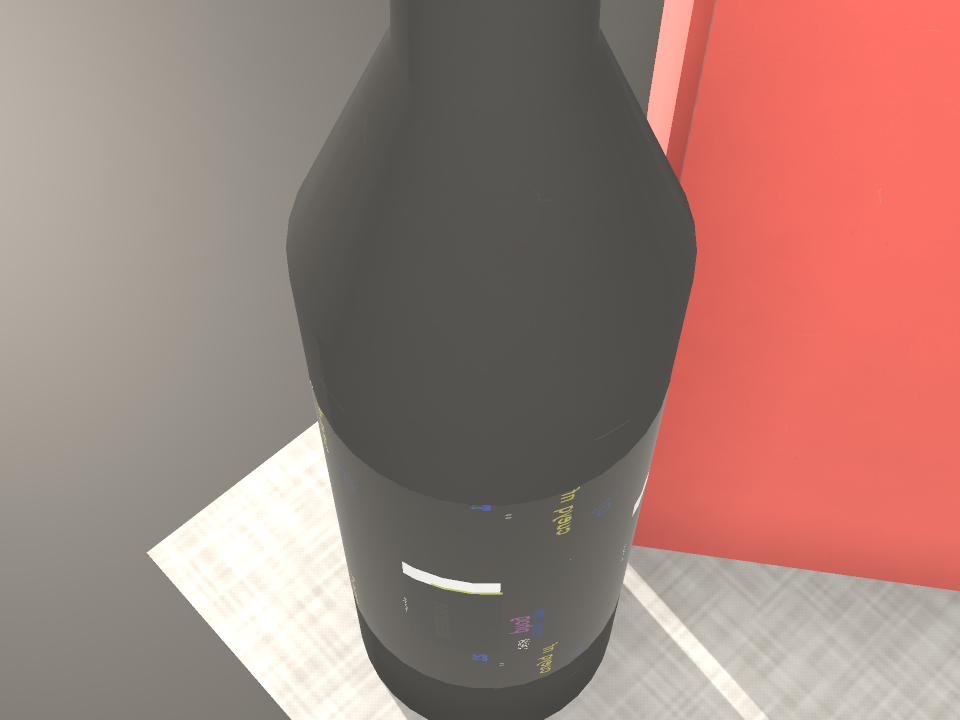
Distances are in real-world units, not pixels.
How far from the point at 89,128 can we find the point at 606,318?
1.106ft

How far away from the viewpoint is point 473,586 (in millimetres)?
299

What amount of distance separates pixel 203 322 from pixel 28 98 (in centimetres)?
12.7

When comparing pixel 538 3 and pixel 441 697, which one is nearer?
pixel 538 3

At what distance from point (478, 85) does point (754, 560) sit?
257mm

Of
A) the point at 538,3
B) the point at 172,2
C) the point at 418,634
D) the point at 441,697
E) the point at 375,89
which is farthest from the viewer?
the point at 172,2

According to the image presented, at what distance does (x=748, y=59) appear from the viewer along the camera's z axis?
244 mm

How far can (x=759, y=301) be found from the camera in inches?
12.00

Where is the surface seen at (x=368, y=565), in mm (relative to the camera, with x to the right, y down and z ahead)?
(-26, 48, 320)

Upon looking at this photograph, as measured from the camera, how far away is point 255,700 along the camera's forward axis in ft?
1.30

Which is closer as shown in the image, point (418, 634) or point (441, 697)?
point (418, 634)

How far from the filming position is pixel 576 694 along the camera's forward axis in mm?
395

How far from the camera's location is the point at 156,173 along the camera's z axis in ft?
1.64

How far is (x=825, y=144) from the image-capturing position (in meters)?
0.26

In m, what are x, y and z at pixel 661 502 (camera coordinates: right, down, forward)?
(0.052, 0.041, 0.395)

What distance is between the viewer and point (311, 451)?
1.443 ft

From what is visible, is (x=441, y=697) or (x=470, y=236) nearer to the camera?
(x=470, y=236)

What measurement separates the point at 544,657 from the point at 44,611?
161 mm

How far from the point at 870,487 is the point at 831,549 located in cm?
4.1

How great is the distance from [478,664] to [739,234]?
12.9 cm

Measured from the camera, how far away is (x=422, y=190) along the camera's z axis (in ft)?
0.70

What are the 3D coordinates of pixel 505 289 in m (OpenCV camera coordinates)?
(0.004, -0.011, 0.220)

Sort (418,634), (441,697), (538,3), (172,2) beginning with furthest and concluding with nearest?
(172,2)
(441,697)
(418,634)
(538,3)
